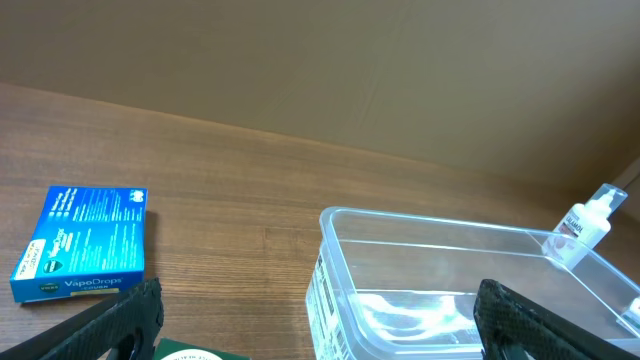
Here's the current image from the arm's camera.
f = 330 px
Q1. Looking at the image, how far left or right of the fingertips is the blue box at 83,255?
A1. 7 inches to the left

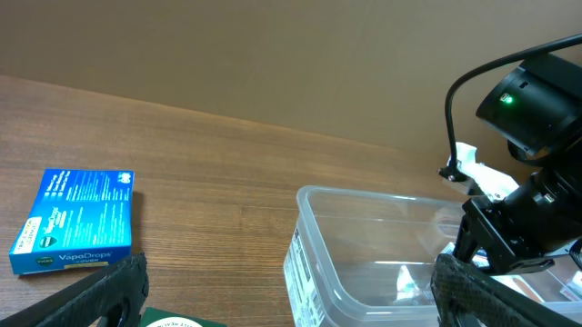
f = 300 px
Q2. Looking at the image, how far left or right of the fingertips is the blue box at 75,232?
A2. 7 inches to the left

